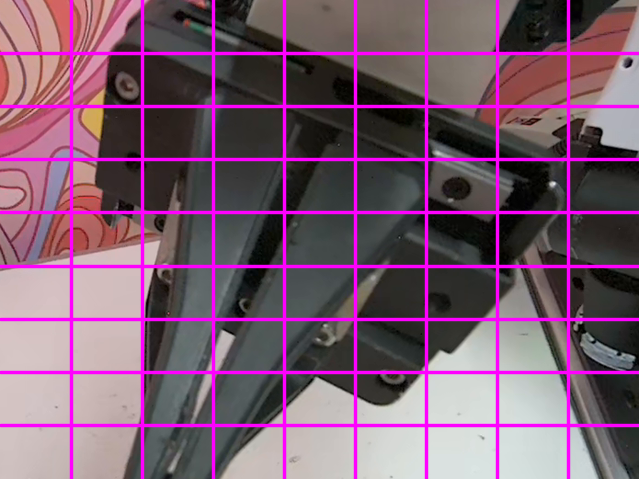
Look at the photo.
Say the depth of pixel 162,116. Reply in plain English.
About 140 mm.
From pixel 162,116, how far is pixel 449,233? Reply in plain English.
That's roughly 72 mm.
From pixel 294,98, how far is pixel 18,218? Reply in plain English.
My estimate is 806 mm.
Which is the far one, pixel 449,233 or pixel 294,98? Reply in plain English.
It would be pixel 449,233.
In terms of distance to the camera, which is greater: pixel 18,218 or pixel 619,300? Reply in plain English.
Farther: pixel 18,218
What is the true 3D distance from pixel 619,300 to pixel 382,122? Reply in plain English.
Approximately 367 mm.
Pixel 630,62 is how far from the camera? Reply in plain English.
Its depth is about 418 mm.
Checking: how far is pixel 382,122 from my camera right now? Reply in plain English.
Looks like 136 mm.
